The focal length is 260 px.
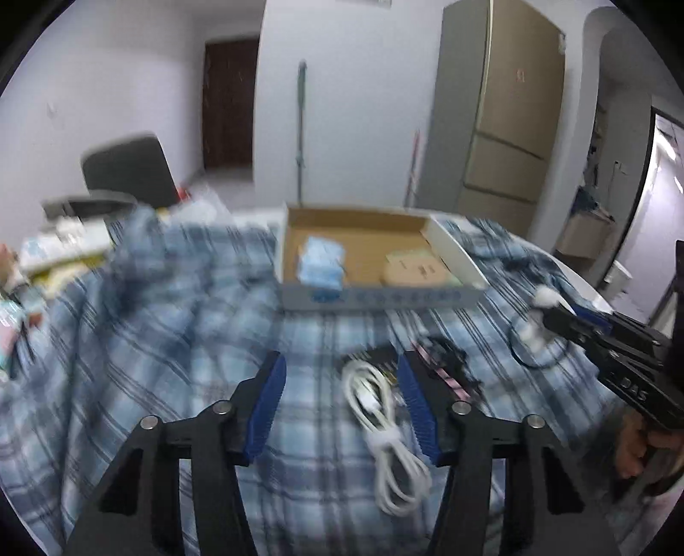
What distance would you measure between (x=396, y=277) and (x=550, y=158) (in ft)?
4.348

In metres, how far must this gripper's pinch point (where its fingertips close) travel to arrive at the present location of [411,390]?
0.046

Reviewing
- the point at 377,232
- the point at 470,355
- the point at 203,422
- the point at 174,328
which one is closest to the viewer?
the point at 203,422

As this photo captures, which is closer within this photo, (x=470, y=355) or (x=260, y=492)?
(x=260, y=492)

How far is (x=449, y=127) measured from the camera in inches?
40.11

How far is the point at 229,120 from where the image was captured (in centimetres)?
297.9

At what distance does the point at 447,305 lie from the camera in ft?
0.951

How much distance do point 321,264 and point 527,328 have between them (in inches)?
7.47

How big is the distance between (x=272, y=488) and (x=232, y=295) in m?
0.199

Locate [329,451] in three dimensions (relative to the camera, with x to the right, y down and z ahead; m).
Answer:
(-0.008, 0.115, 0.159)

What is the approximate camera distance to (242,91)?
2.729 meters

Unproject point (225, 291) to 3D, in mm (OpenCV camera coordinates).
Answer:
(-127, 3, 266)

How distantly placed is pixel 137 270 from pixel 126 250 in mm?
27

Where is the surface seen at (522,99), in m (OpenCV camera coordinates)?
(0.787, -0.822, 0.707)

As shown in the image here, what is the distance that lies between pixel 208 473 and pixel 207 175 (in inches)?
160.63

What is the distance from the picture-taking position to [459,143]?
3.187 ft

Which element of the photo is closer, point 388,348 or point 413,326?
point 388,348

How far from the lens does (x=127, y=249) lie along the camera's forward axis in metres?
0.208

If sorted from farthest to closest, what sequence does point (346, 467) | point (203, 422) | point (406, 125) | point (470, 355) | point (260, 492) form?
point (406, 125) > point (470, 355) > point (346, 467) > point (260, 492) > point (203, 422)

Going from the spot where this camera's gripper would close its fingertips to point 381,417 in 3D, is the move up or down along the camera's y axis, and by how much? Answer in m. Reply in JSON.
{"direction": "down", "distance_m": 0.051}

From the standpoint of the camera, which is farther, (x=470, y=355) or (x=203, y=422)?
(x=470, y=355)

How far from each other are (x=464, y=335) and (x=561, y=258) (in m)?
1.961

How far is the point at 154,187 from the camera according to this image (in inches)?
27.07

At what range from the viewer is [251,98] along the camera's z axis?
281.7 centimetres

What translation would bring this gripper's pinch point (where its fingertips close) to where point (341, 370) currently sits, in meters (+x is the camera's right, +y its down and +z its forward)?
(0.000, 0.036, 0.088)

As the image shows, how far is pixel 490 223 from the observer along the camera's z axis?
1.773 feet

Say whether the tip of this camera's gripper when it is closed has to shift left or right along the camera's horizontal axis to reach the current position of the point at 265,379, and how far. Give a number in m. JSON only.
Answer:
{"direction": "left", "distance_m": 0.028}
